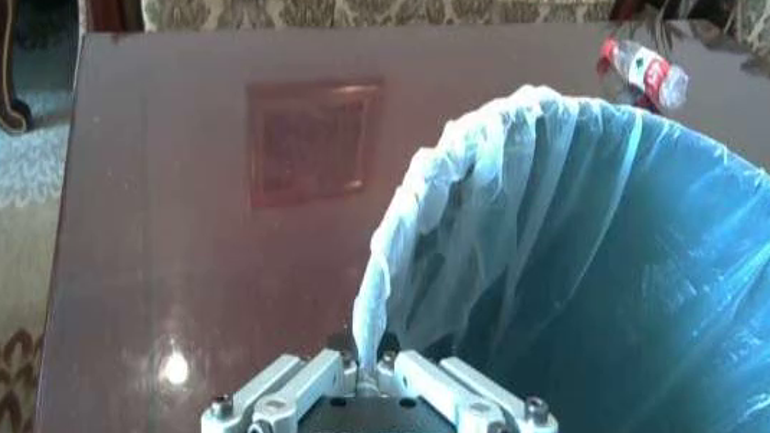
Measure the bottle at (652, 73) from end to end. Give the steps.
Real span ≈ 19.7 cm
Edges: (609, 38), (684, 99)
Apparent span = √((684 - 609)² + (99 - 38)²) = 97 px
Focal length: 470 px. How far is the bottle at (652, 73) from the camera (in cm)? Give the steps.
Distance from the camera = focal length · real span / apparent span = 470 · 19.7 / 97 = 95.5 cm
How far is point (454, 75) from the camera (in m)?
0.95
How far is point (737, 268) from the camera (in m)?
0.26
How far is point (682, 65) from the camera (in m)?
1.15
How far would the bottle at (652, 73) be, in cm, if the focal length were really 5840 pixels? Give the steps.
Distance from the camera = focal length · real span / apparent span = 5840 · 19.7 / 97 = 1186.1 cm
